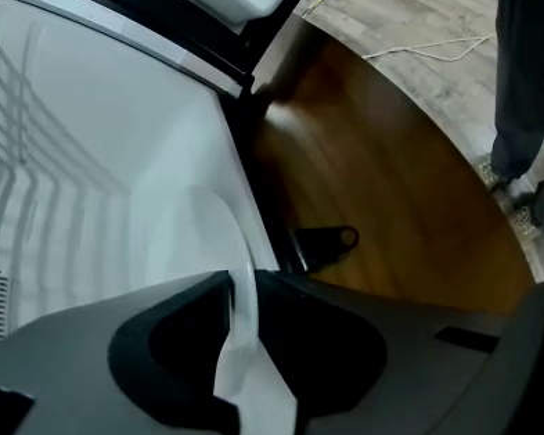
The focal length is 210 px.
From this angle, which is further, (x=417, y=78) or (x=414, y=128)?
(x=417, y=78)

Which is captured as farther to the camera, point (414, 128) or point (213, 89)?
point (213, 89)

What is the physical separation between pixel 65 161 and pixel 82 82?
118 mm

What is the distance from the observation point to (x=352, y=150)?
0.179 metres

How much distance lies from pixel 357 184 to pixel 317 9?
2.001 meters

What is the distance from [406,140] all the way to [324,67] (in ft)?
0.401

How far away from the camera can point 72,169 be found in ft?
0.650

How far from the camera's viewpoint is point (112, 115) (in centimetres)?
16.8

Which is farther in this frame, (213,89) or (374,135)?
(213,89)

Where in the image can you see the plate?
(200, 233)

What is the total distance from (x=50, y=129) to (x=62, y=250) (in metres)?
0.146

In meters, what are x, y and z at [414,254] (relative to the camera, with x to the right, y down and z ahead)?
(0.106, 0.030, 0.148)

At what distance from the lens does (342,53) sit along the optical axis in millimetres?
179

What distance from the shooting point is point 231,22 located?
148mm

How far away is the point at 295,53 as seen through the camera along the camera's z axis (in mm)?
216

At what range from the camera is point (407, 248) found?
0.494 feet

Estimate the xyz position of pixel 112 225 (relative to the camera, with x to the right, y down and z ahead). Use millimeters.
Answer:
(-221, 20, 248)

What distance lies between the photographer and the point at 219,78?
0.202 meters
